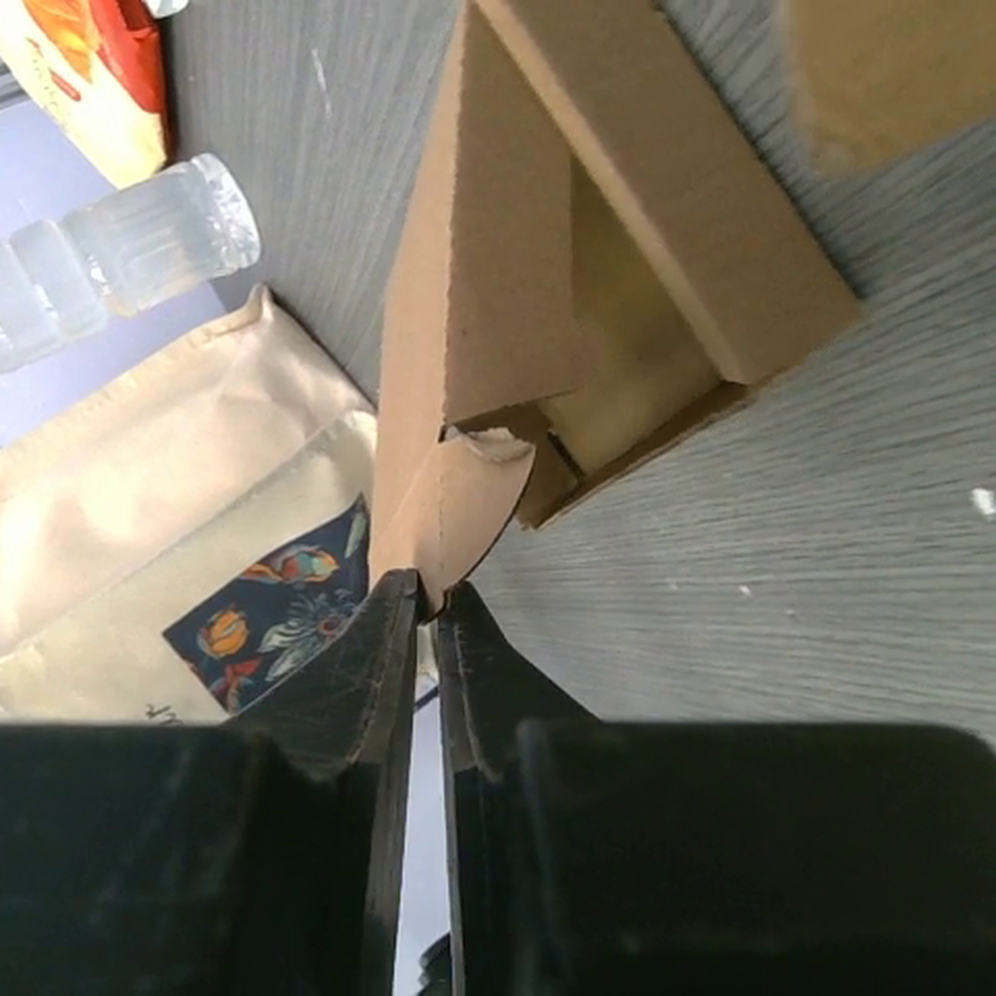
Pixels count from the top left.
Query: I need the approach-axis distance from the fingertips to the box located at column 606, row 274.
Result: Looks like 58 millimetres.
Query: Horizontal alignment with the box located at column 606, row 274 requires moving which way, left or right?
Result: The answer is right.
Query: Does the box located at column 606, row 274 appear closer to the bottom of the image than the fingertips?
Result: No.
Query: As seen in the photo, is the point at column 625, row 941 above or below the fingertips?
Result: In the photo, the point at column 625, row 941 is below the fingertips.
